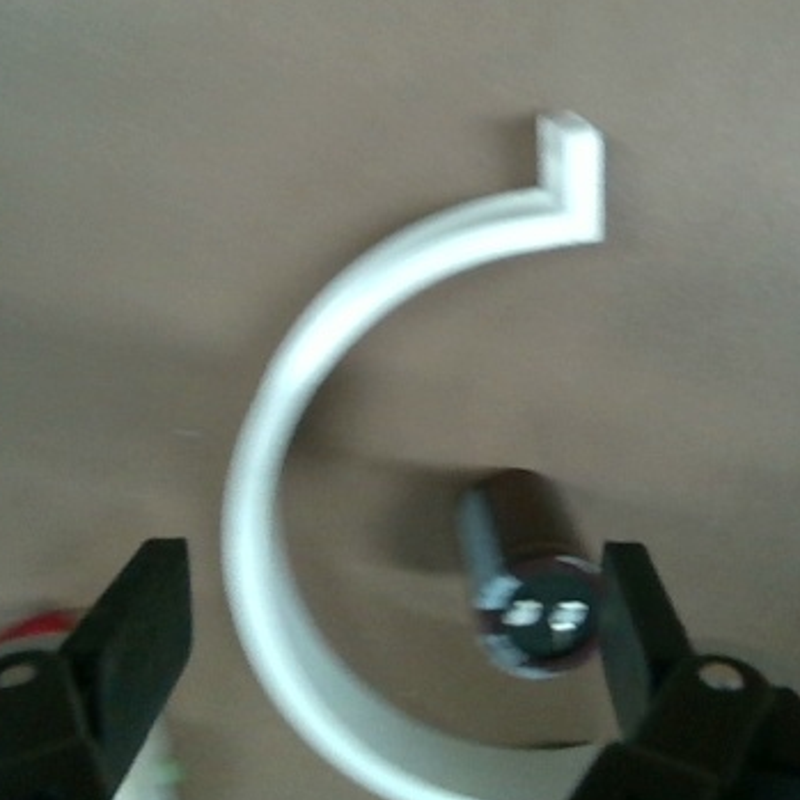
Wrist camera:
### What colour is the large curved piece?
The large curved piece is white.

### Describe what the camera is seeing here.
The camera looks down at a plain brownish surface between two black gripper fingers. A curved white piece with a squared tab at its end sweeps around a small dark cylinder with a shiny top. Part of something red and white shows at the lower left, and the picture is a bit blurry.

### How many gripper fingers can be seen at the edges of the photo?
Two gripper fingers.

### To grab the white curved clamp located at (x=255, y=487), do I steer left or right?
left

